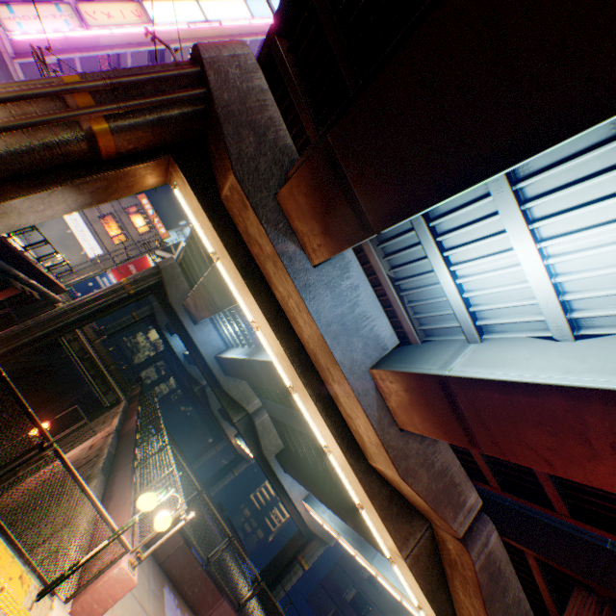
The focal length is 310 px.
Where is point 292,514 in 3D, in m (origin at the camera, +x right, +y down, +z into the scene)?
(-1.60, 20.86, 31.12)

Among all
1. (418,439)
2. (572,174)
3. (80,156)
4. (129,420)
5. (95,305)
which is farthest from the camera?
(95,305)

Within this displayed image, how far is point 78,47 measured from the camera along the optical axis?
723 inches

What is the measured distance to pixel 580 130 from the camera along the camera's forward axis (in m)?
3.26

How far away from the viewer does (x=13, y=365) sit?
1086 inches

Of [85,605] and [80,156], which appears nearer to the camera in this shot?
[85,605]

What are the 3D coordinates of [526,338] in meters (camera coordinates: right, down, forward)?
(4.48, 0.62, 6.32)

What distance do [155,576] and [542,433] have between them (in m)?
11.5

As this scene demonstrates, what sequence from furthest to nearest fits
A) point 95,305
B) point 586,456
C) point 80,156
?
point 95,305 → point 80,156 → point 586,456

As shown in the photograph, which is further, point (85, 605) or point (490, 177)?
point (85, 605)

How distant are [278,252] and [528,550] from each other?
12.1 metres

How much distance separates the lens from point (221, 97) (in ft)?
25.1

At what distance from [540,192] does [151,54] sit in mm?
31150

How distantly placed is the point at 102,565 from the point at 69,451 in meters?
15.7

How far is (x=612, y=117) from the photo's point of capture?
3.05 meters

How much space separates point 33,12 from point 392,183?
21.5 meters

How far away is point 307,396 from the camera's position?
31.4 ft

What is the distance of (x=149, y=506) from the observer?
17.4 ft

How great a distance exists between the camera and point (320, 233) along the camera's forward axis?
7500 millimetres

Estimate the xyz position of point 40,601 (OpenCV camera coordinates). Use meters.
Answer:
(-4.18, 4.59, 4.82)

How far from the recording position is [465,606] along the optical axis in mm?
10508

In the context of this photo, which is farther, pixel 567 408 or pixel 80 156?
pixel 80 156

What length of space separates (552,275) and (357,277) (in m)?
4.54
